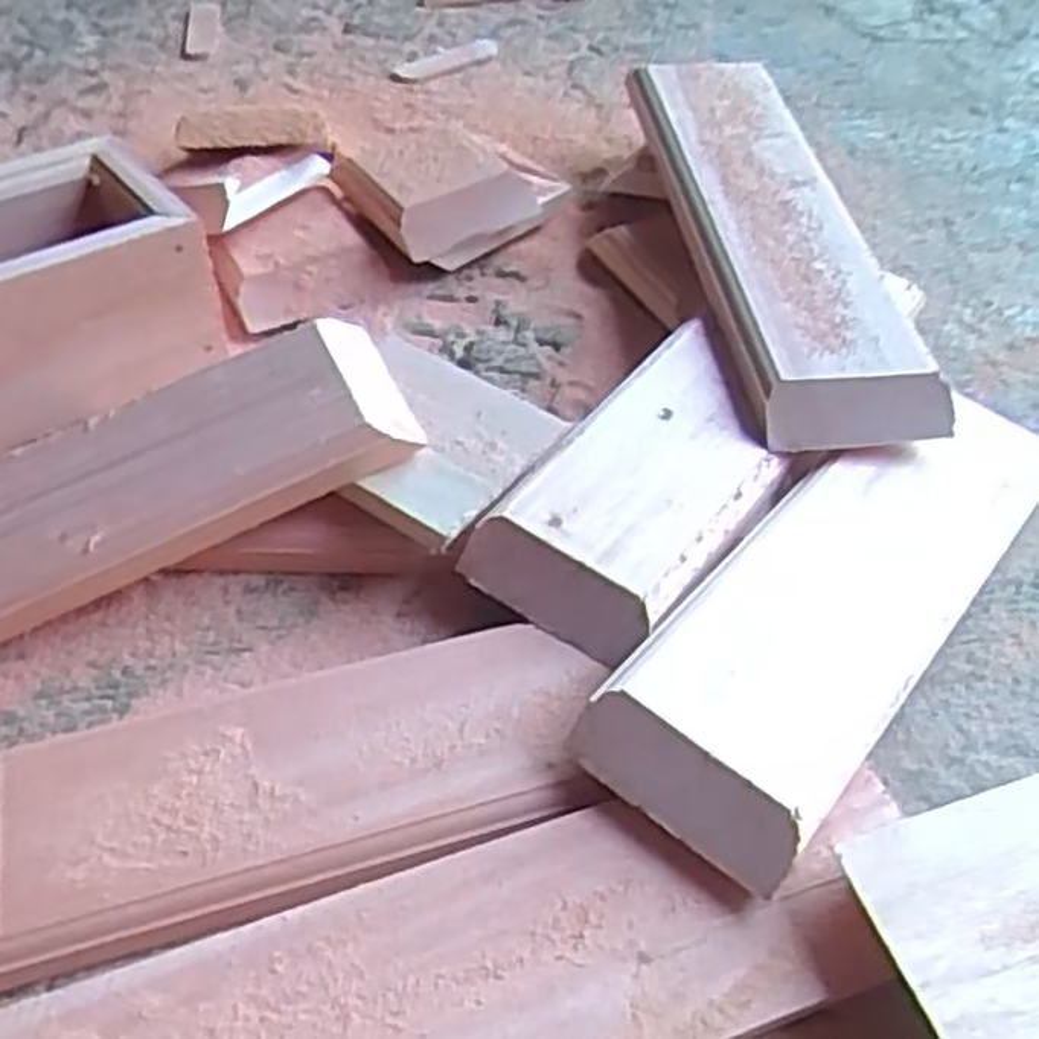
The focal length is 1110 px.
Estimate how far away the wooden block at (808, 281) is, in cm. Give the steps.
Edge pixels: (712, 63), (872, 448)
Real size ≈ 28.1 cm
Size in pixels = sqrt((872 - 712)^2 + (448 - 63)^2) = 417 px
Distance from the camera = focal length * real size / size in pixels = 1110 * 28.1 / 417 = 74.8 cm
